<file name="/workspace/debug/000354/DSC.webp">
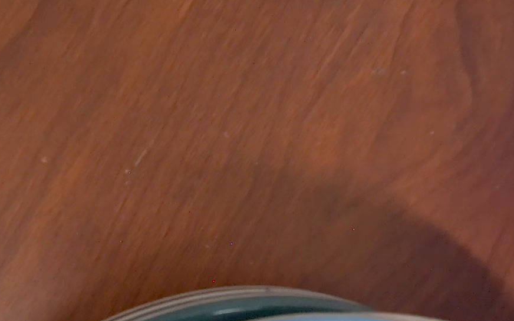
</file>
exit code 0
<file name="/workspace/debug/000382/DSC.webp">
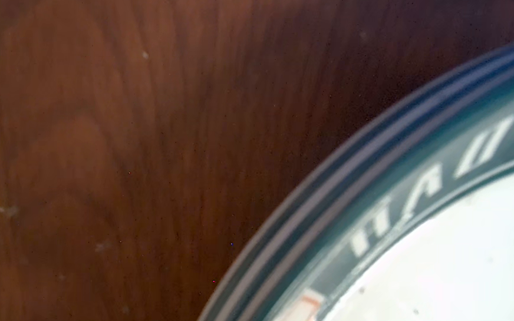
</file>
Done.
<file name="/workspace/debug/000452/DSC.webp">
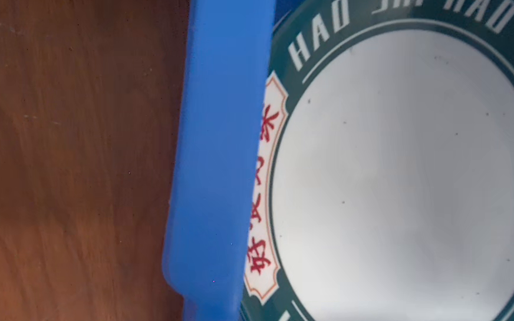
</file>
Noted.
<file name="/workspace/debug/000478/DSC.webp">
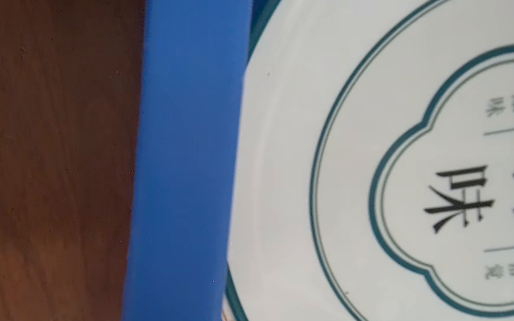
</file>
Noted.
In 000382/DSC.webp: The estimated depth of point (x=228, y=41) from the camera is 0.082 metres.
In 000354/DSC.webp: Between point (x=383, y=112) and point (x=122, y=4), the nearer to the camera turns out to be point (x=122, y=4).
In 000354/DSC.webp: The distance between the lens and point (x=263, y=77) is 0.134 metres.
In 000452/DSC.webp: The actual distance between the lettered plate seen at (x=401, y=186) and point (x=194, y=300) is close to 0.140 metres.
